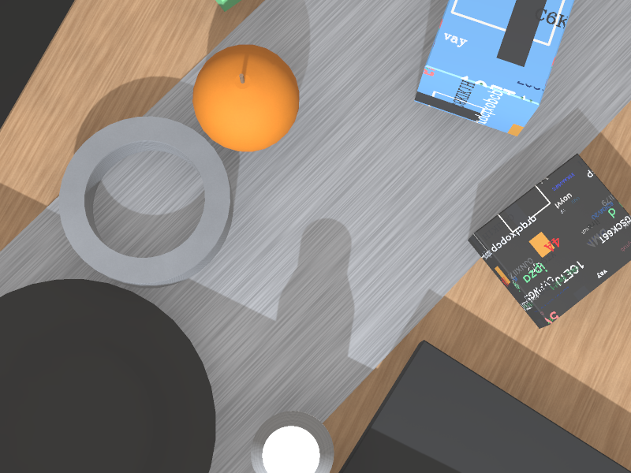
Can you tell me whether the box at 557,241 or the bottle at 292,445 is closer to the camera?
bottle
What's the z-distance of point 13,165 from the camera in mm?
623
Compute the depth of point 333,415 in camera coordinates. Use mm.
592
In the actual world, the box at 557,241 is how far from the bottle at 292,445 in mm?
213
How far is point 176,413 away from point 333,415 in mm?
98
